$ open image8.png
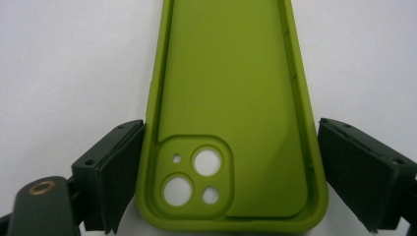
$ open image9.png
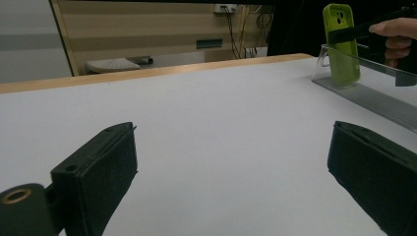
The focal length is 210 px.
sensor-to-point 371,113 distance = 344 millimetres.
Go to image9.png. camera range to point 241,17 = 1549 millimetres.
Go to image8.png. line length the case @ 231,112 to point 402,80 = 103 millimetres.
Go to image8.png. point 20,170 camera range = 99 millimetres.
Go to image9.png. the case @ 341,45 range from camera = 403 millimetres.
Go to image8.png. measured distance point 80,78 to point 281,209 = 122 millimetres.
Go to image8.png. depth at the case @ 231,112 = 97 millimetres.
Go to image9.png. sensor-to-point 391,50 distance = 331 millimetres.
